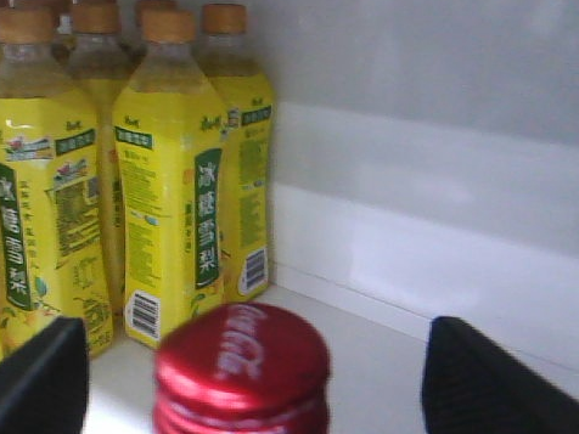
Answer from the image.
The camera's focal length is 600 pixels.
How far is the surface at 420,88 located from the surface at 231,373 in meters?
0.33
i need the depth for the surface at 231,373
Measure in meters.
0.09
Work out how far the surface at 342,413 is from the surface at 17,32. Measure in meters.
0.28
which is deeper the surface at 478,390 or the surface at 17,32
surface at 17,32
